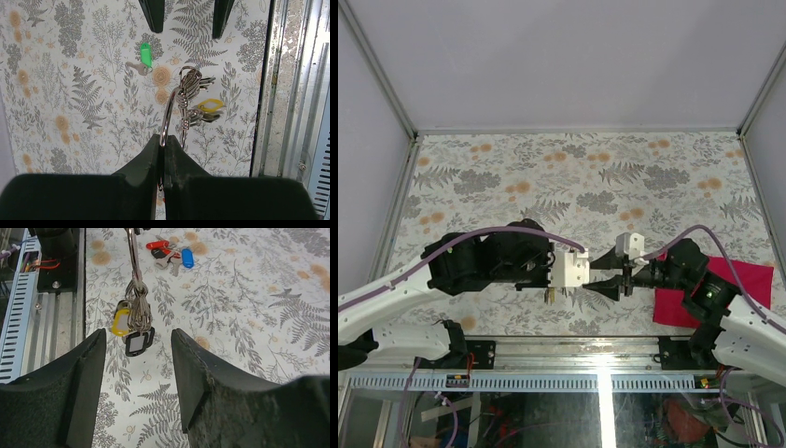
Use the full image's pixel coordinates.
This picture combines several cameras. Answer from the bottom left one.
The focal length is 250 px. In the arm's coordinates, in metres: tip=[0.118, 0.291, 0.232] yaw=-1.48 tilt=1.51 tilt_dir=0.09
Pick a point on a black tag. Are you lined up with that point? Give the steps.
Black tag: pixel (139, 341)
Spot straight below the gripper: (139, 418)
Gap right in the image ≈ 0.000 m
Gap up in the image ≈ 0.040 m
Image right, in the arm's axes = (cos(yaw), sin(yaw)) = (cos(-1.48), sin(-1.48)) = (0.091, -0.996)
Image up, in the arm's axes = (-sin(yaw), cos(yaw)) = (0.996, 0.091)
Move = gap right × image right + gap up × image up = 0.000 × (0.091, -0.996) + 0.040 × (0.996, 0.091) = (0.040, 0.004) m
New position = tip + move = (0.118, 0.291) + (0.040, 0.004) = (0.158, 0.295) m
Distance to move = √(0.040² + 0.004²) = 0.040 m
Lined up (within 0.02 m)? 0.040 ≥ 0.02, so no
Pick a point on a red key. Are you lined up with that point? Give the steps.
Red key: pixel (157, 244)
Spot straight below the gripper: (139, 418)
Gap right in the image ≈ 0.036 m
Gap up in the image ≈ 0.328 m
Image right, in the arm's axes = (cos(yaw), sin(yaw)) = (cos(-1.48), sin(-1.48)) = (0.091, -0.996)
Image up, in the arm's axes = (-sin(yaw), cos(yaw)) = (0.996, 0.091)
Move = gap right × image right + gap up × image up = 0.036 × (0.091, -0.996) + 0.328 × (0.996, 0.091) = (0.330, -0.006) m
New position = tip + move = (0.118, 0.291) + (0.330, -0.006) = (0.448, 0.285) m
Distance to move = √(0.330² + (-0.006)²) = 0.330 m
Lined up (within 0.02 m)? 0.330 ≥ 0.02, so no
